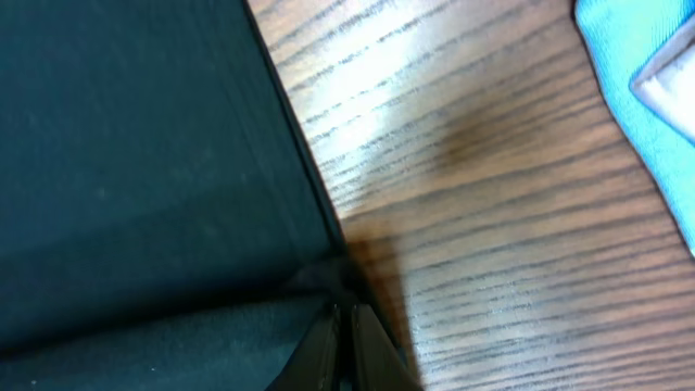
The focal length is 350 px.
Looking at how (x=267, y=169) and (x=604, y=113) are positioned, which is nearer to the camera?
(x=604, y=113)

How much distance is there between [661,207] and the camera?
0.116m

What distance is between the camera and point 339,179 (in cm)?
13.6

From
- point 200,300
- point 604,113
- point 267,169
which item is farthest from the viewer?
point 200,300

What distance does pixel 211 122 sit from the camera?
0.456 ft

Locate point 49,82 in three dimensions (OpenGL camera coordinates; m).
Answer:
(-0.125, 0.048, -0.148)

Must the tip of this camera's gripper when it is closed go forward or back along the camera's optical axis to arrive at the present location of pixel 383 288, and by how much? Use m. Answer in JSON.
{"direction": "forward", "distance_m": 0.049}

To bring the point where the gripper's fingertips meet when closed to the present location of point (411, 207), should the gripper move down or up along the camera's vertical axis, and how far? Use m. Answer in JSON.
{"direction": "up", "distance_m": 0.030}

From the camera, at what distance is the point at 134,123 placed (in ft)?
0.479

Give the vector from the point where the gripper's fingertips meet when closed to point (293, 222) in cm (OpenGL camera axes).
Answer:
(-2.0, 2.3, -4.8)

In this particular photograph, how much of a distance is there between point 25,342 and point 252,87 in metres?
0.204

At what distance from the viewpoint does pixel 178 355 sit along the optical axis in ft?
0.587

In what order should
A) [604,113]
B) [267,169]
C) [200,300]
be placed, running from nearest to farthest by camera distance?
1. [604,113]
2. [267,169]
3. [200,300]

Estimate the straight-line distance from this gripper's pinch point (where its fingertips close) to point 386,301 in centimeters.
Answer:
5.4

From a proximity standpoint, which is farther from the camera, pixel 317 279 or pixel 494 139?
pixel 317 279

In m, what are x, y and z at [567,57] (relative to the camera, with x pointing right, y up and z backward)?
(0.071, 0.043, -0.110)

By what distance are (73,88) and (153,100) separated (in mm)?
38

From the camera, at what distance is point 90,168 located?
15.7 cm

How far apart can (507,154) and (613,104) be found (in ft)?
0.110

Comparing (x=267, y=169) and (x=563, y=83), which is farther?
(x=267, y=169)

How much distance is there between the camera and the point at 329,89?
0.421 feet

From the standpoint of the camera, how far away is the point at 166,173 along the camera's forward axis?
14.9 cm

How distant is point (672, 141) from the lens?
0.105 metres

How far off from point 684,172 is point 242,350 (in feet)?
0.597

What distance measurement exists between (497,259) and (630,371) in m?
0.066

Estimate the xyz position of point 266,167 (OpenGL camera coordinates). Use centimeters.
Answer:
(-3.1, 1.0, -14.0)

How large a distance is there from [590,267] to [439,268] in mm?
53
